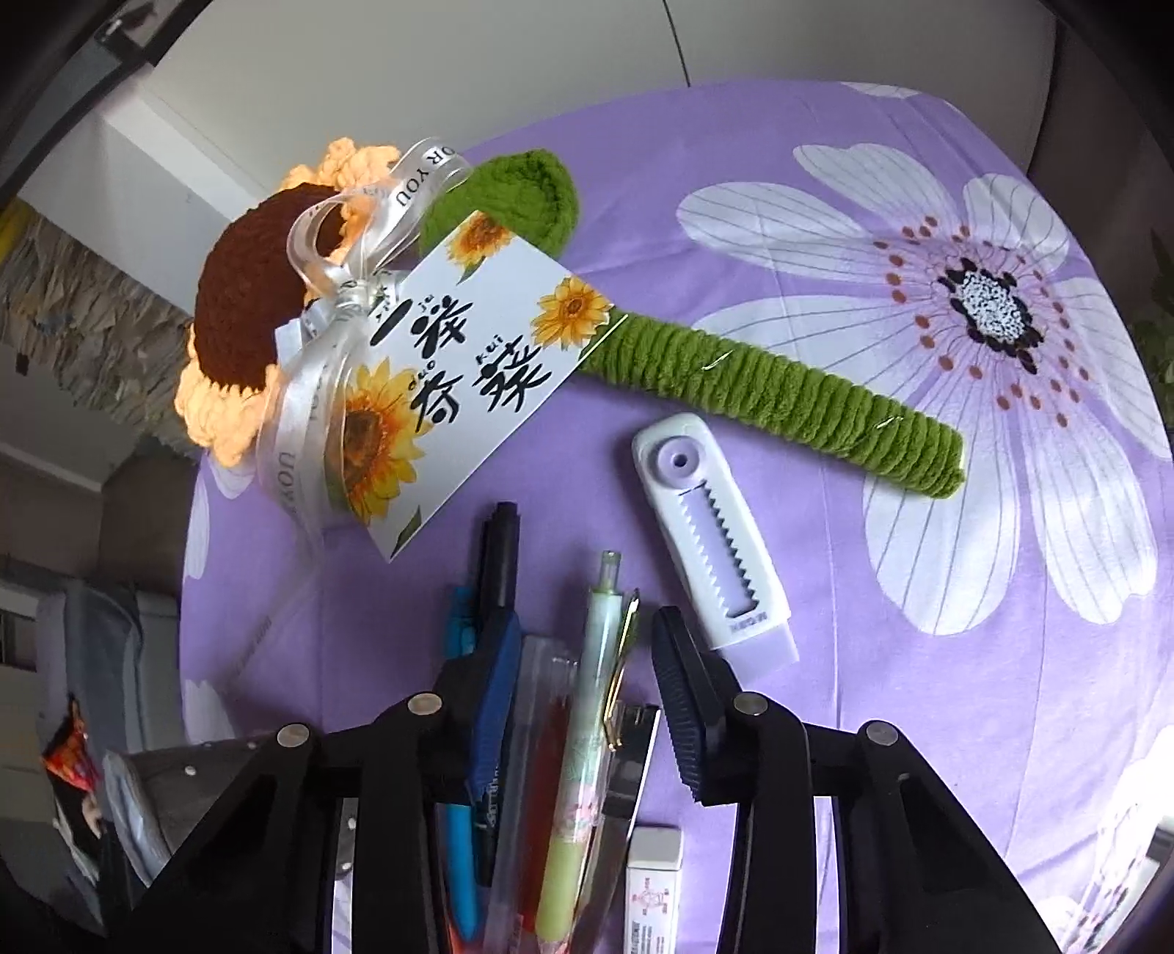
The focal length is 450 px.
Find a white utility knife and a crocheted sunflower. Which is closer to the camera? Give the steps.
White utility knife: at (712, 544), depth ≈ 11.5 cm
Crocheted sunflower: at (250, 323), depth ≈ 16.3 cm
Depths: 11.5 < 16.3
Closer: white utility knife
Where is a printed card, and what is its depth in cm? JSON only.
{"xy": [448, 382], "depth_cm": 13.9}
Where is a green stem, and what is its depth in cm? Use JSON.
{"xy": [771, 390], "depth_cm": 11.2}
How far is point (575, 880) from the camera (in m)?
0.10
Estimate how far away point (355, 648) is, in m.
0.16
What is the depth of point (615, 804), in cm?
10.8
